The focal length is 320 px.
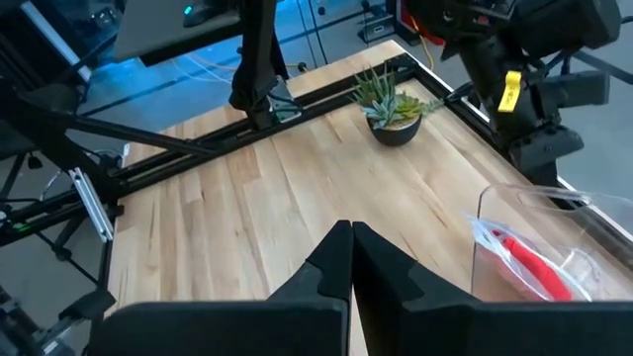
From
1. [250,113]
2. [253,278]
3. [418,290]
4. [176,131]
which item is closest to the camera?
[418,290]

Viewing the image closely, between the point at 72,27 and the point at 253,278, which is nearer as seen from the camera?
the point at 253,278

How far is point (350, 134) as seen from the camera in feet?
2.228

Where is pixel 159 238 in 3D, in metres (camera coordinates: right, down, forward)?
(-0.309, 0.112, 0.602)

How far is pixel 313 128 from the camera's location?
0.719 meters

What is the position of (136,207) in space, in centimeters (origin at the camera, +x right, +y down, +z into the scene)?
(-39.3, 5.8, 67.1)

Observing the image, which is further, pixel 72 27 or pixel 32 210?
pixel 72 27

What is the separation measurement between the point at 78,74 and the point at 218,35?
2.643 m

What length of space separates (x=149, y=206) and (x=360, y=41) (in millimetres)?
2382

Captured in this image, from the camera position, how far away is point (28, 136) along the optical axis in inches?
21.51

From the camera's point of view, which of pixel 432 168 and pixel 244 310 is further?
pixel 432 168

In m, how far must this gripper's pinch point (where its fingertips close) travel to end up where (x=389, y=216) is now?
0.438

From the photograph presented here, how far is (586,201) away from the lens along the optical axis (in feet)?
1.533

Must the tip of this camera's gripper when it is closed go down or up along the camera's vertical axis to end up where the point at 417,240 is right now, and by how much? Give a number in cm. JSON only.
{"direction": "down", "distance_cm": 7.6}

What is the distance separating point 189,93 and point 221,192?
2.224 meters

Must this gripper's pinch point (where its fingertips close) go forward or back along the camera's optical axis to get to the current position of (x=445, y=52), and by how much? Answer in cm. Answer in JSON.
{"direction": "forward", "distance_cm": 25.5}

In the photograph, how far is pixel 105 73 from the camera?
118.73 inches

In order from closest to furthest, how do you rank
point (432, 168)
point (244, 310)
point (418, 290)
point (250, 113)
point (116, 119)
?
point (244, 310), point (418, 290), point (432, 168), point (250, 113), point (116, 119)

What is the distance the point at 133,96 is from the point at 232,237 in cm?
272.7

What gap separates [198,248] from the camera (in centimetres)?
57.0

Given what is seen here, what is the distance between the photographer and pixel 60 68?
261.0 centimetres

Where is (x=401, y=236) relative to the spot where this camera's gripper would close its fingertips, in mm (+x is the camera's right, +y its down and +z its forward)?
(113, 72, 395)

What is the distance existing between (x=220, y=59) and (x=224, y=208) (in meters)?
2.535

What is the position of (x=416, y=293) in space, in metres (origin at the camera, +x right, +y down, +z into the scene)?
(0.018, 0.021, 0.060)

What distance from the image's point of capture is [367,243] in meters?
0.086

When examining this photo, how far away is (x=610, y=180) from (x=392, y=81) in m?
1.419

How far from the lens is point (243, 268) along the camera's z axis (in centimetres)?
52.4
